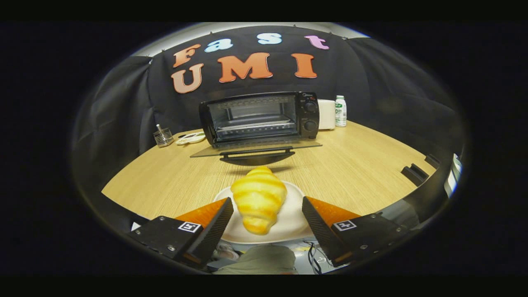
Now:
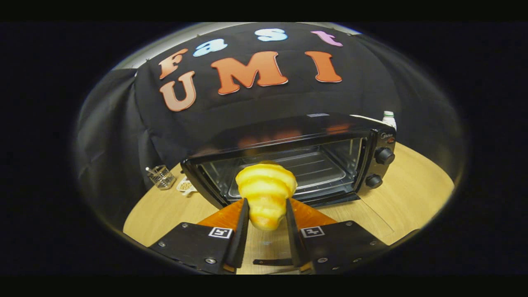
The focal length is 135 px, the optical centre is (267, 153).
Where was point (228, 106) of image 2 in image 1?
[224, 91]
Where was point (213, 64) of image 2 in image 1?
[219, 59]
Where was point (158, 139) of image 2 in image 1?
[160, 115]
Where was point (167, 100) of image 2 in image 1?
[175, 84]
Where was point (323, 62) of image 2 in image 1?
[305, 62]
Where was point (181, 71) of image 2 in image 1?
[192, 63]
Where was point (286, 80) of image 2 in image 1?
[271, 74]
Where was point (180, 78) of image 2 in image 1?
[190, 68]
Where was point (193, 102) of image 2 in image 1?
[197, 87]
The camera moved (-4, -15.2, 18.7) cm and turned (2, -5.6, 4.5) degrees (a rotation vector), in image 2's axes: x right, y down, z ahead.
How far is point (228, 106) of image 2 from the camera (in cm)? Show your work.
Match in image 1: (224, 91)
Lens distortion: too large to triangulate
Estimated depth ≈ 69.7 cm
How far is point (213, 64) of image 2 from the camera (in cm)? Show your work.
Match in image 1: (219, 59)
Lens distortion: too large to triangulate
Estimated depth ≈ 56.6 cm
